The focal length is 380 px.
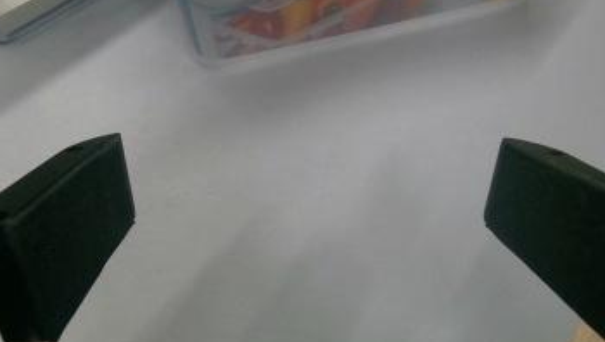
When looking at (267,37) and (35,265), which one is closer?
(35,265)

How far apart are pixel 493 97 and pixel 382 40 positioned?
5.8 centimetres

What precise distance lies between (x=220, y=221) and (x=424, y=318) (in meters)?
0.08

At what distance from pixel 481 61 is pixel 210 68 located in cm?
12.9

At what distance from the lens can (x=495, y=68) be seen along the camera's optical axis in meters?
0.18

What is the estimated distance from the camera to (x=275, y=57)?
180mm

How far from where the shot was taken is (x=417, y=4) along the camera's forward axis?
0.601 ft

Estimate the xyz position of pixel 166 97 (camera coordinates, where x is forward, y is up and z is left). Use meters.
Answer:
(0.167, 0.034, 0.062)

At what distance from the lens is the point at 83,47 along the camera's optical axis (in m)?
0.18

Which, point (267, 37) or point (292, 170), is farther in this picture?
point (267, 37)

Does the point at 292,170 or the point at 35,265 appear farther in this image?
the point at 292,170

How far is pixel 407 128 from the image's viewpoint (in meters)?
0.16

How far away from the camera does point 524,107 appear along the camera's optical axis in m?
0.17

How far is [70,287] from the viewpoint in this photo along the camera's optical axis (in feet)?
0.22

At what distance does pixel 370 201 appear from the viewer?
0.471 ft

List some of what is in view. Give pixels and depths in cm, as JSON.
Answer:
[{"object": "food box", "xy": [332, 4], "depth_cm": 16.4}]

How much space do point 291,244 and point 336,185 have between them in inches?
1.14

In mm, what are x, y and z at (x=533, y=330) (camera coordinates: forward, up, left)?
(122, -50, -72)
